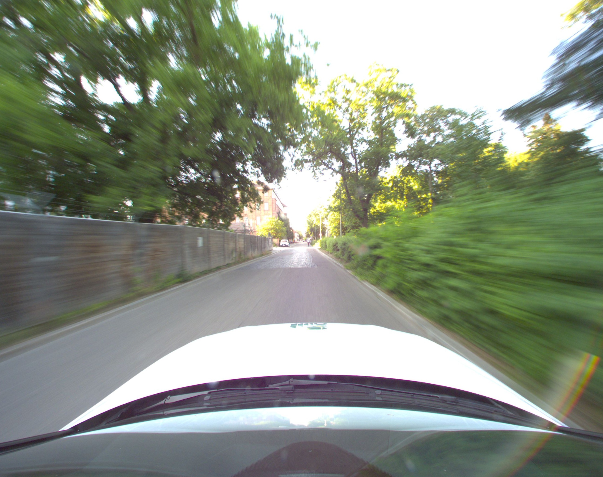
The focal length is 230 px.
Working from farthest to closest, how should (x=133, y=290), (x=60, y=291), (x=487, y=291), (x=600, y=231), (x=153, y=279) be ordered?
(x=153, y=279) > (x=133, y=290) > (x=60, y=291) > (x=487, y=291) > (x=600, y=231)

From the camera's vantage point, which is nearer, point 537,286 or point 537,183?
point 537,286

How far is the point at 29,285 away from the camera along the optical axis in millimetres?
4145

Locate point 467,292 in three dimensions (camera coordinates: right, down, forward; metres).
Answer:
(2.04, 0.68, 2.85)

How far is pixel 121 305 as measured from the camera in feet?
19.2

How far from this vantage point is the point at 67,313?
15.4 feet

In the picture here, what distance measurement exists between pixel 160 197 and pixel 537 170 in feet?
31.3

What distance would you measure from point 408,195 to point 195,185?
2711 centimetres

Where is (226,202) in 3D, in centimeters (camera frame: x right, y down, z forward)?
(-547, -235, 1560)

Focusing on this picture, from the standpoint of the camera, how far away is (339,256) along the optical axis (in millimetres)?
17542

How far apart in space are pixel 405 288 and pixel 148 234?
7.66 meters

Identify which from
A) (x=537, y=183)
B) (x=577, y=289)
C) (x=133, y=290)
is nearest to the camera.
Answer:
(x=577, y=289)

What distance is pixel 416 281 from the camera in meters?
4.47

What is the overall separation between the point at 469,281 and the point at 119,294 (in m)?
7.90

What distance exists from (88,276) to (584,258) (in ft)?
26.8

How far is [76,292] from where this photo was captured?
4.93 metres

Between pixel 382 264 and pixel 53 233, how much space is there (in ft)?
23.3

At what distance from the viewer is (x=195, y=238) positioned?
33.3 feet

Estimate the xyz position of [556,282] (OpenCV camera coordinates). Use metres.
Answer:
(2.26, 0.40, 2.03)

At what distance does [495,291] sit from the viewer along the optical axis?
269 centimetres

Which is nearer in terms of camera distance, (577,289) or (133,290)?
(577,289)

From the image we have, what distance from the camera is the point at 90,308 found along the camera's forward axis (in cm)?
522

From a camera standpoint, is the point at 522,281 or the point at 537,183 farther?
the point at 537,183
